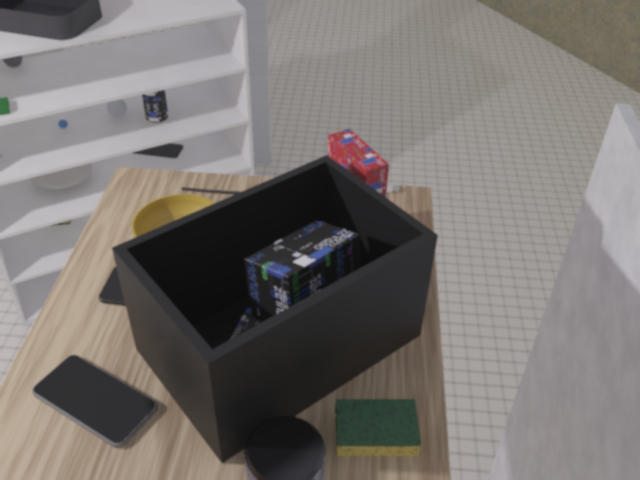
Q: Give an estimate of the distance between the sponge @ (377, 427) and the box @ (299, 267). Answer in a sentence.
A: I'd say 19.5 cm.
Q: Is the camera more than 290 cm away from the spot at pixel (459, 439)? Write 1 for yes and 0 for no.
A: 0
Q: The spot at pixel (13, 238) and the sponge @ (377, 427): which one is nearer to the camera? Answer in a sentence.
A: That would be the sponge @ (377, 427).
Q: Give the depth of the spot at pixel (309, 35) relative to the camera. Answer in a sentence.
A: The camera is 361.1 cm from the spot at pixel (309, 35).
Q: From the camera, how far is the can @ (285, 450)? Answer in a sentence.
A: I'd estimate 71.2 cm.
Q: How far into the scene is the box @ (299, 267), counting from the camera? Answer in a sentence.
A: That's 73.5 cm.
